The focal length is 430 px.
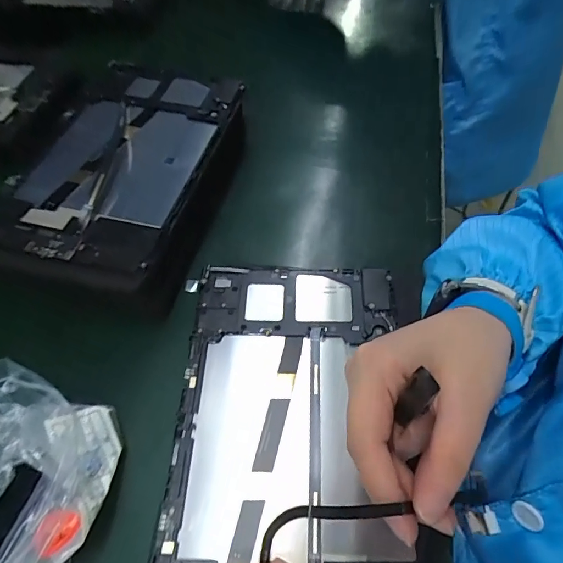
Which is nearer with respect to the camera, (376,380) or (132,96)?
(376,380)

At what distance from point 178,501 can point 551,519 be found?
22.5 cm

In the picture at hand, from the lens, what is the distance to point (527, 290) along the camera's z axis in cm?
24.5

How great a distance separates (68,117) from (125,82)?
67mm

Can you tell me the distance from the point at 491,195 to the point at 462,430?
832mm

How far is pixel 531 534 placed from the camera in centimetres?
25.8

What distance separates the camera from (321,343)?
304 mm

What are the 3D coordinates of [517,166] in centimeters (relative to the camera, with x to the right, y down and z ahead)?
(47.2, -22.8, 83.1)

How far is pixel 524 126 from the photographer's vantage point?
0.75 m

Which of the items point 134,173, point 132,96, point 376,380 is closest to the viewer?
point 376,380

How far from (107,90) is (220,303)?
10.06 inches

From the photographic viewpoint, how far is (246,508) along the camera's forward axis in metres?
0.25

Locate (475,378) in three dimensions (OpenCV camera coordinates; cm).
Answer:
(8.8, 4.4, 18.7)

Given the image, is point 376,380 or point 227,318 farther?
point 227,318

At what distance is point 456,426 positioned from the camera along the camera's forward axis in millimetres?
175

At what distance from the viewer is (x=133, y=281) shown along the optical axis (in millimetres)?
310

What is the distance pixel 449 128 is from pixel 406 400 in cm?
66.3

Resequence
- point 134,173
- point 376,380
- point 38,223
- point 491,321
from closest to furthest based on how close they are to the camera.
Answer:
1. point 376,380
2. point 491,321
3. point 38,223
4. point 134,173

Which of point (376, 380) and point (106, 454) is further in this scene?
point (106, 454)

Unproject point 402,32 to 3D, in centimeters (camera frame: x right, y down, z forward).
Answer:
(15.9, -32.4, 55.4)

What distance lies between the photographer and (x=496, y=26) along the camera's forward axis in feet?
2.02

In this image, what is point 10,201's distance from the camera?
1.153 feet
